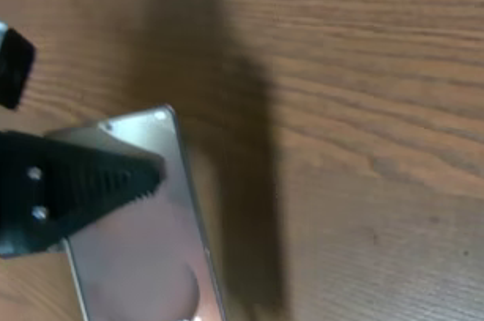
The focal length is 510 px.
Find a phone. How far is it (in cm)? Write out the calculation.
Pixel: (139, 254)
Endpoints: (73, 271), (206, 238)
Apparent size = √((206 - 73)² + (271 - 238)²) = 137 px
Actual size ≈ 7.8 cm
Depth = focal length × actual size / apparent size = 510 × 7.8 / 137 = 29.0 cm
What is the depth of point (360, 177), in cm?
31.7
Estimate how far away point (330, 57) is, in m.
0.335
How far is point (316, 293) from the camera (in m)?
0.327
